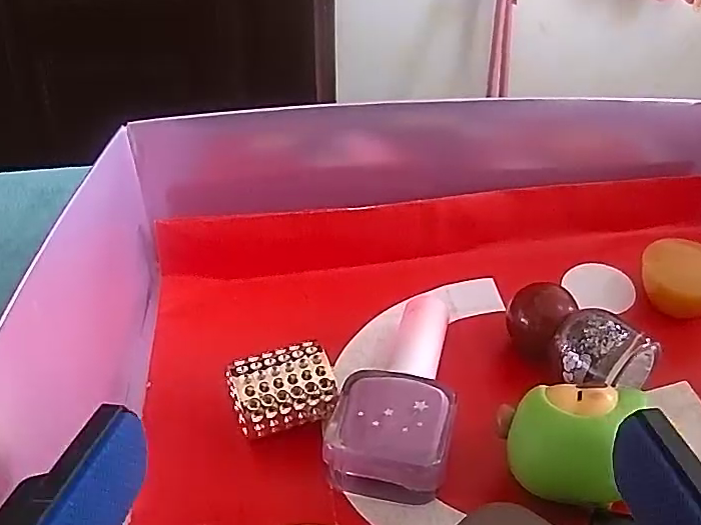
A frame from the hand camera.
<question>Quick check: is the studded gold box at (x=282, y=396) more than 0.013m wide? Write 1 for yes and 0 for no.</question>
<answer>1</answer>
<question>Would a person carrying the studded gold box at (x=282, y=396) over to the green apple toy have to move it toward the right or the left side of the photo?</question>
<answer>right</answer>
<question>Would a person carrying the shallow pink box at (x=32, y=296) over to the studded gold box at (x=282, y=396) have to move it toward the right or the left side of the photo?</question>
<answer>right</answer>
